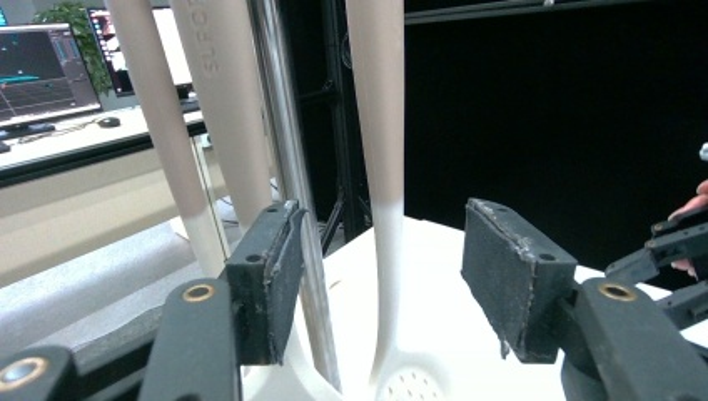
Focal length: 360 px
Compute the depth of the point at (688, 251) in camera coordinates.
(A) 0.3 meters
(B) 0.5 meters
(A)
how far away is the point at (94, 17) from the point at (27, 131)
(A) 0.5 meters
(B) 0.2 meters
(C) 0.3 meters
(A)
Who's farther from the camera here, the point at (321, 39) or the point at (670, 199)?
(A) the point at (670, 199)
(B) the point at (321, 39)
(B)
Estimate, in the real 3D scene, the distance from the point at (321, 39) to the point at (670, 199).
(A) 1.2 meters
(B) 2.2 meters
(C) 4.0 meters
(A)
Please tell me whether the point at (348, 281) or the point at (94, 259) is farther from the camera.
(A) the point at (94, 259)
(B) the point at (348, 281)
(A)
Straight-line distance, the point at (688, 251) to the point at (348, 281)? Roughly is fine.
0.4 meters.
How far does the point at (94, 17) lie from the point of view of this shot?
(A) 3.1 meters
(B) 1.5 meters
(B)
